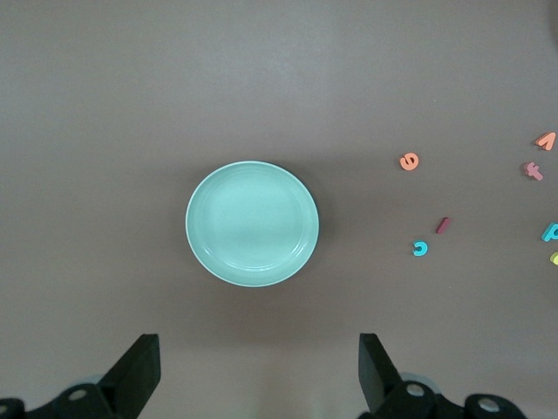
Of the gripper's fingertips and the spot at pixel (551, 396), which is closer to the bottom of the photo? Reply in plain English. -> The spot at pixel (551, 396) is closer to the bottom edge than the gripper's fingertips.
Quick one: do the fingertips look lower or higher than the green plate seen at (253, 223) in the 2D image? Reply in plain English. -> In the 2D image, the fingertips appear lower than the green plate seen at (253, 223).
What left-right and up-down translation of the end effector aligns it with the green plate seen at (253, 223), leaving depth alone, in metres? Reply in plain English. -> In the plane perpendicular to the gripper's axis, the tool must move to align with the green plate by 0.034 m to the left and 0.015 m up.
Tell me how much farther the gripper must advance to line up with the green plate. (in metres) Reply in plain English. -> The along-axis distance from the fingertips to the green plate works out to 0.362 m.
